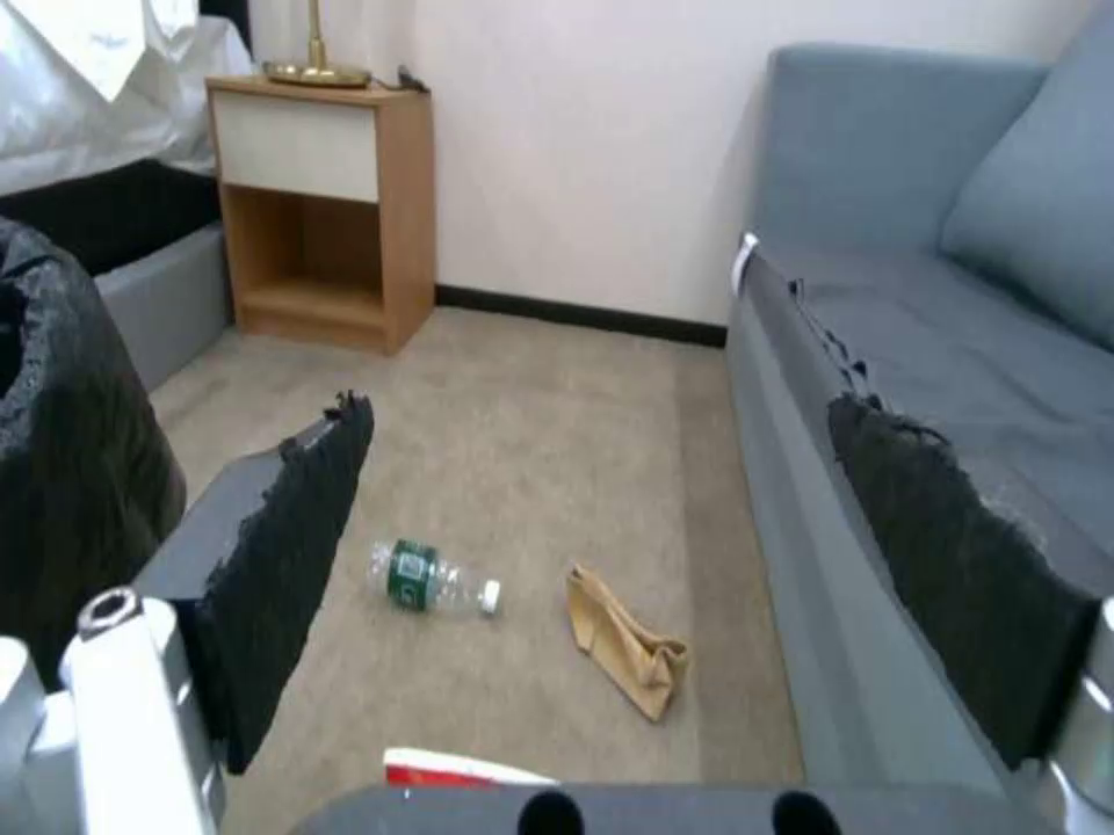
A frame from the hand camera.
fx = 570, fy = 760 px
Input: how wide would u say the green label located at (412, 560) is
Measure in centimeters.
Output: 5.5
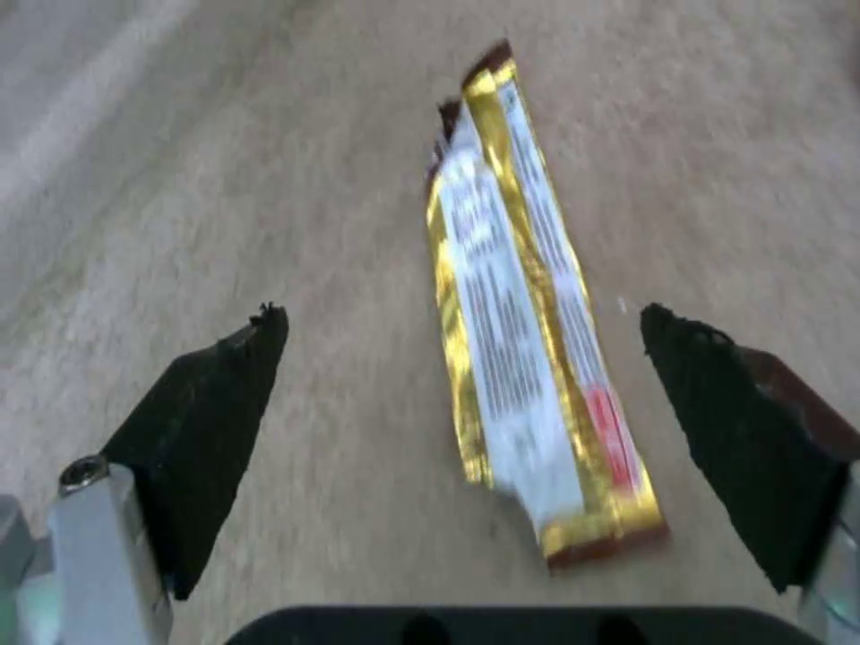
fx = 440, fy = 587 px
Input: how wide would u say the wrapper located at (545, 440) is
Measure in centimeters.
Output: 6.8
